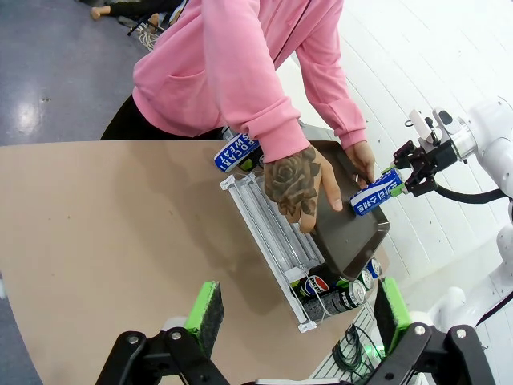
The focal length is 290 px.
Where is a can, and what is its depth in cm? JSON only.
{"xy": [375, 192], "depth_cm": 61.5}
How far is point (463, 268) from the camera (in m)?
1.602
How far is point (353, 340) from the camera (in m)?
0.909
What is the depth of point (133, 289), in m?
0.394
